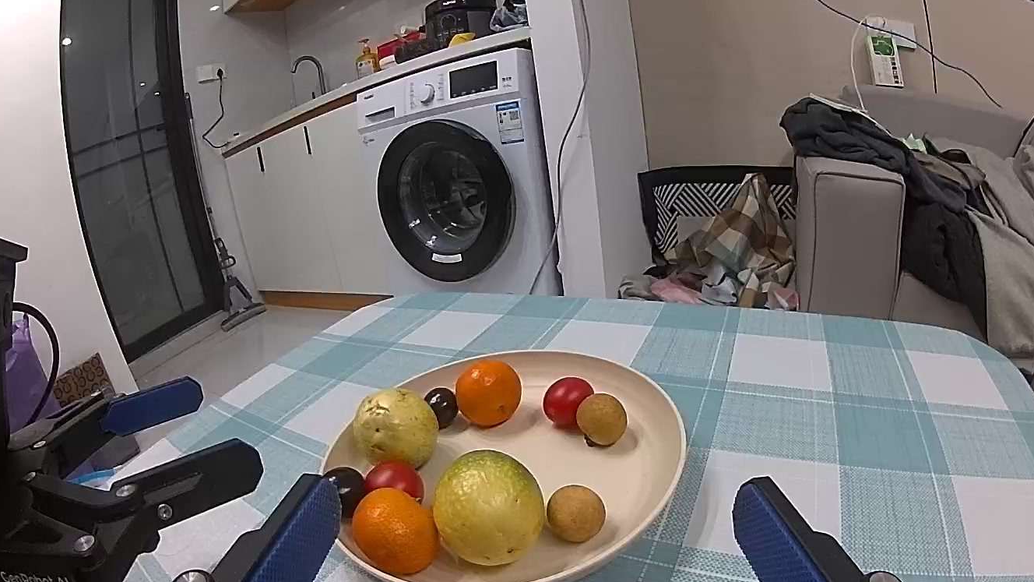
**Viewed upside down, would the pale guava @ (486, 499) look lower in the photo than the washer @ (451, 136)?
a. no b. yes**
a.

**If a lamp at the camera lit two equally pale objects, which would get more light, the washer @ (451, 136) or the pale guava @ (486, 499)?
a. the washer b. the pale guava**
b.

